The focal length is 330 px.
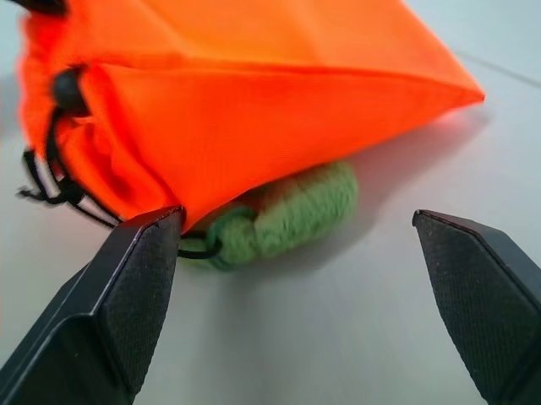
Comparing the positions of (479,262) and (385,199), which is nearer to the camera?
(479,262)

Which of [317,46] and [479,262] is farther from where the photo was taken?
[317,46]

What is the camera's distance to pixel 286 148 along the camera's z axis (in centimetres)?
10.7

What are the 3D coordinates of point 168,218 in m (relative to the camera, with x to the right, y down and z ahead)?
(-0.027, 0.005, 0.090)

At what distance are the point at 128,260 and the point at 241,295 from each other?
0.202 feet

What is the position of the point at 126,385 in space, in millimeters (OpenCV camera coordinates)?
(-27, 36, 63)

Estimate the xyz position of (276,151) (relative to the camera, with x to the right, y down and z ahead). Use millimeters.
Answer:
(3, -15, 106)

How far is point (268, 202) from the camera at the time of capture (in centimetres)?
12.6

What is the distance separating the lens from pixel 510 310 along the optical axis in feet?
0.20

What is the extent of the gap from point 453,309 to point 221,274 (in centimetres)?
7.8

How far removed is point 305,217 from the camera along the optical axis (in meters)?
0.12

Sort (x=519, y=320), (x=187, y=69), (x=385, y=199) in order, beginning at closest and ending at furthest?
1. (x=519, y=320)
2. (x=187, y=69)
3. (x=385, y=199)

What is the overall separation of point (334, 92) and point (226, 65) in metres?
0.04

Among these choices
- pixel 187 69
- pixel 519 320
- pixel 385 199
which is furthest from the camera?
pixel 385 199

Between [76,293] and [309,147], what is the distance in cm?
7.8

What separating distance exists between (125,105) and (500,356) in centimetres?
10.7

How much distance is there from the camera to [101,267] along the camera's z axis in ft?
0.21

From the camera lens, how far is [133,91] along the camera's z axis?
3.65 inches

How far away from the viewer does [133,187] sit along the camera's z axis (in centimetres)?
10.5

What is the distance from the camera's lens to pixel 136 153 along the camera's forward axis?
9.8cm

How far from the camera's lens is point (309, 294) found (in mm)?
120

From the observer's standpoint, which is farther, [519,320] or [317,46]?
[317,46]
